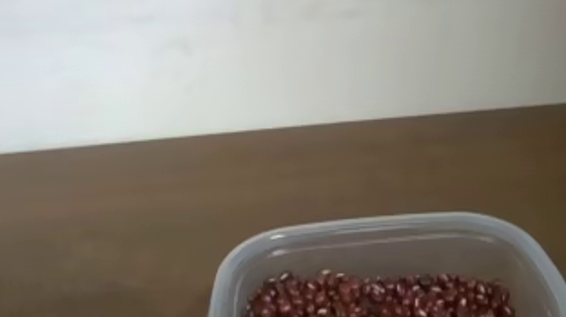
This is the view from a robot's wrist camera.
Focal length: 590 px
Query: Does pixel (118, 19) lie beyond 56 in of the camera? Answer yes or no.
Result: no
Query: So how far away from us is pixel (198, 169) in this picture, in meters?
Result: 0.564 m
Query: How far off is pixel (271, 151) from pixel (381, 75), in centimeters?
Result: 14.2 cm
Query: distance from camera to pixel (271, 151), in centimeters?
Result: 58.2 cm
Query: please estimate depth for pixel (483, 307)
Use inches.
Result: 11.4 in
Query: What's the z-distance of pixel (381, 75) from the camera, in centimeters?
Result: 61.1 cm
